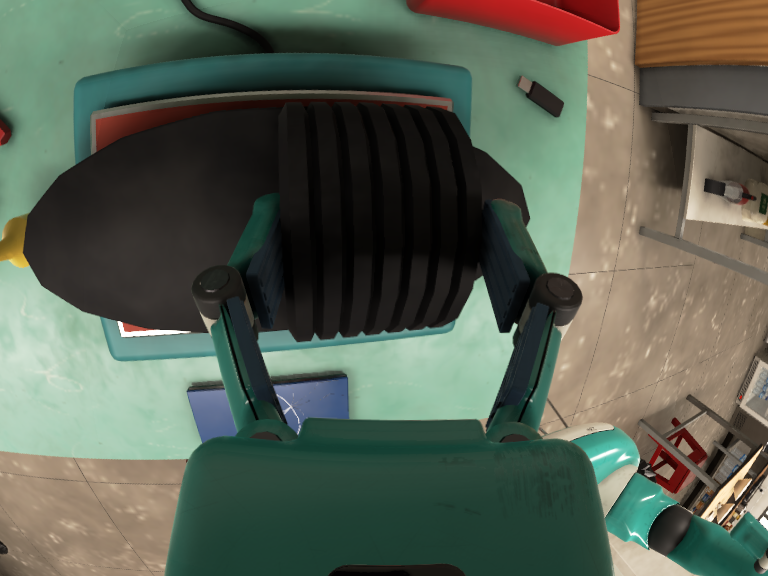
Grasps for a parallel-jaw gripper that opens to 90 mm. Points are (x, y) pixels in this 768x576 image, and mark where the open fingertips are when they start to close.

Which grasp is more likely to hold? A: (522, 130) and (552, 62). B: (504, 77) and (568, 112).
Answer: B

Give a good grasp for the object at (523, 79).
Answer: [[507, 84], [565, 109]]

